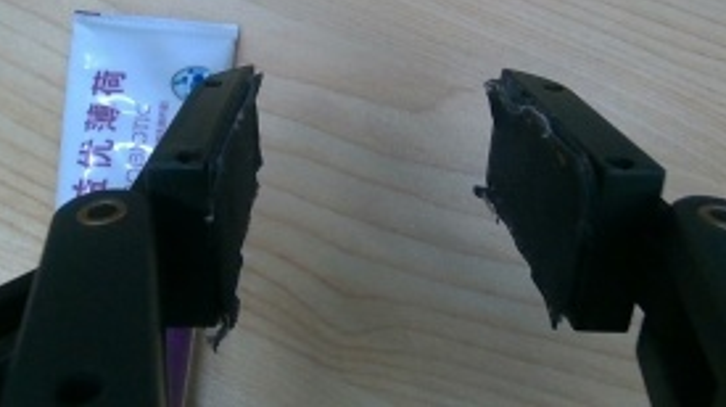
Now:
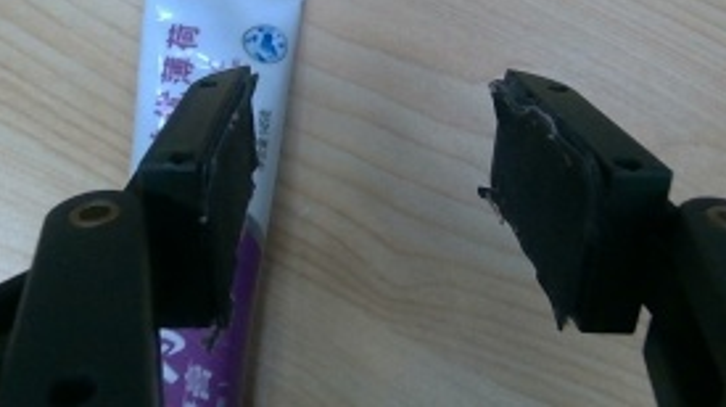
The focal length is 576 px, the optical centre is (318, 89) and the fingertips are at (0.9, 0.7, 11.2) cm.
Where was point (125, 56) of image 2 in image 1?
[52, 107]
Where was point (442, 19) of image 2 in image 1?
[380, 50]
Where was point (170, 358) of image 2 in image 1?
out of view
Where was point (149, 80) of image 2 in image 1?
[73, 129]
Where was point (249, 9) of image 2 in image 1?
[180, 51]
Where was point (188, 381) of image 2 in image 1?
out of view
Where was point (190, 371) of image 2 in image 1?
out of view
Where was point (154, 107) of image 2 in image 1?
[77, 156]
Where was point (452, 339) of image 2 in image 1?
[408, 386]
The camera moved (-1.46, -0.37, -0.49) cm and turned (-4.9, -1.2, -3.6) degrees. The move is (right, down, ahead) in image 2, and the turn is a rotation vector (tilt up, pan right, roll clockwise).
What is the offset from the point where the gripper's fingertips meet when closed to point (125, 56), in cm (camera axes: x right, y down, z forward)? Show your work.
In image 1: (52, 107)
Lens distortion: small
Without the rotation = (52, 107) rotated by (4.9, 1.2, 3.6) degrees = (67, 42)
Shift in x = 67 − 125 = -58 px
Pixels from centre = 67 − 318 = -251 px
Depth = (focal length × move right − pixels from centre × move ahead) ÷ shift = (576 × (-1.46) − (-251) × (-0.49)) ÷ (-58) = (-840.96 − 122.99) ÷ (-58) = -963.95 ÷ (-58) = 16.6 cm
Right of the camera = (x − centre x) × depth ÷ focal length = (125 − 318) × 16.6 ÷ 576 = -5.6 cm
Down from the camera = (y − centre y) × depth ÷ focal length = (56 − 89) × 16.6 ÷ 576 = -1.0 cm
Offset = (right, down, depth) − fingertips = (-5.6, -1.0, 16.6) − (0.9, 0.7, 11.2) = (-6.5, -1.7, 5.4) cm
Between the fingers? no
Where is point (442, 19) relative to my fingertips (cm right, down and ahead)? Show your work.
In image 1: (380, 50)
Lens distortion: small
Without the rotation = (380, 50) rotated by (4.9, 1.2, 3.6) degrees = (397, 4)
Shift in x = 397 − 442 = -45 px
Pixels from centre = 397 − 318 = 79 px
Depth = (focal length × move right − pixels from centre × move ahead) ÷ shift = (576 × (-1.46) − 79 × (-0.49)) ÷ (-45) = (-840.96 − (-38.71)) ÷ (-45) = -802.25 ÷ (-45) = 17.8 cm
Right of the camera = (x − centre x) × depth ÷ focal length = (442 − 318) × 17.8 ÷ 576 = 3.8 cm
Down from the camera = (y − centre y) × depth ÷ focal length = (19 − 89) × 17.8 ÷ 576 = -2.2 cm
Offset = (right, down, depth) − fingertips = (3.8, -2.2, 17.8) − (0.9, 0.7, 11.2) = (2.9, -2.9, 6.6) cm
Between the fingers? no
